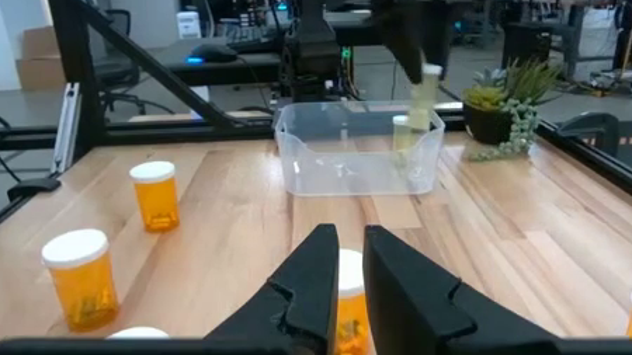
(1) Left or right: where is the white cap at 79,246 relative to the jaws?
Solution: left
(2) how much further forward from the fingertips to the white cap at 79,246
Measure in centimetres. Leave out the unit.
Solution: 19.6
